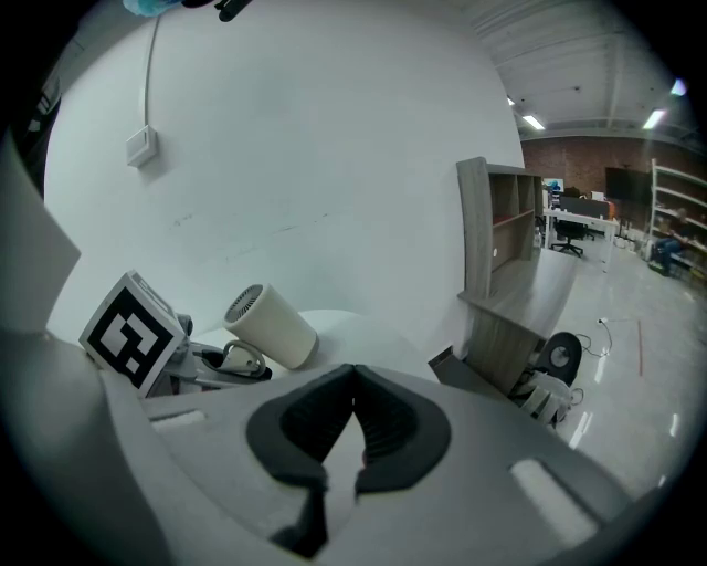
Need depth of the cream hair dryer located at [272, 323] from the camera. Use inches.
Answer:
about 6.3 inches
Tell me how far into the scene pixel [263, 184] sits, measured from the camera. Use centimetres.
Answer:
about 37.0 centimetres
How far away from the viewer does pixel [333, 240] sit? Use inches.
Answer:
about 19.1 inches
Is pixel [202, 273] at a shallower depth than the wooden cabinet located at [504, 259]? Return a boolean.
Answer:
true
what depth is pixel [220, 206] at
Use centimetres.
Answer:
about 34.5 centimetres
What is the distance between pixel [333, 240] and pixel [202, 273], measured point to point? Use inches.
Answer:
about 15.4 inches
